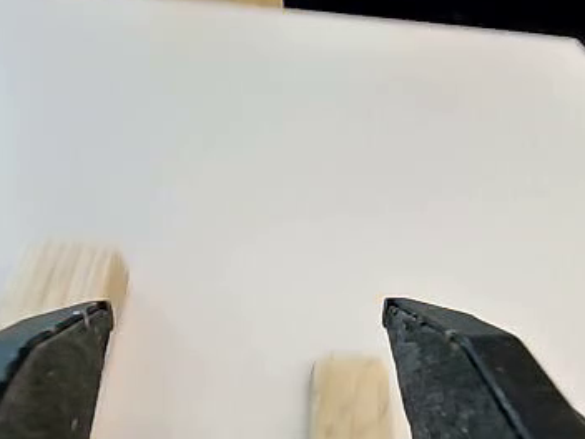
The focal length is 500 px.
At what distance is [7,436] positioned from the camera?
5.6 cm

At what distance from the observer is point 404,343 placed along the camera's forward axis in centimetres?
9.3

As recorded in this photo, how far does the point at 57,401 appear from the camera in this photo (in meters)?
0.069

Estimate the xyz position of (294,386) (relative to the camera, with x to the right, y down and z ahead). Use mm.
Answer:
(1, 58, 169)

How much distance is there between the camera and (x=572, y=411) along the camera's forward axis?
6.1 cm

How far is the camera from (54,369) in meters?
0.069

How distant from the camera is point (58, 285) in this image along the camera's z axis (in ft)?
0.554

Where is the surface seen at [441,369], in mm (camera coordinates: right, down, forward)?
(23, 23, 77)

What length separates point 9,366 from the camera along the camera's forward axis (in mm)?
61

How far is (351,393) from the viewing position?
0.159 m

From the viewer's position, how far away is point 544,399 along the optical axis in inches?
2.47
